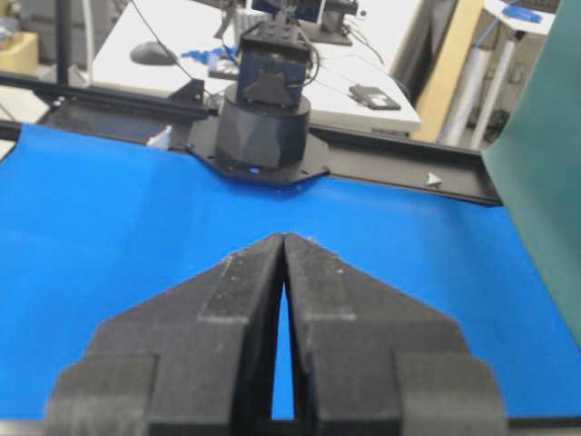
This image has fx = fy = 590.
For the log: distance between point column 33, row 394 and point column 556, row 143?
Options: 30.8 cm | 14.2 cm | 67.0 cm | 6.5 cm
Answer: 67.0 cm
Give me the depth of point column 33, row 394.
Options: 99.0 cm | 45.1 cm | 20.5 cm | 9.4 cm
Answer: 45.1 cm
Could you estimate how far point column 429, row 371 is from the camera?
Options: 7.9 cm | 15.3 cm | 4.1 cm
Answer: 7.9 cm
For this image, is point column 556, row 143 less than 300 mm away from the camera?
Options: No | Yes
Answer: No
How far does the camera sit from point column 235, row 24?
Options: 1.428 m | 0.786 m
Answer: 1.428 m
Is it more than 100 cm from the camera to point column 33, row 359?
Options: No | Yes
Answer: No
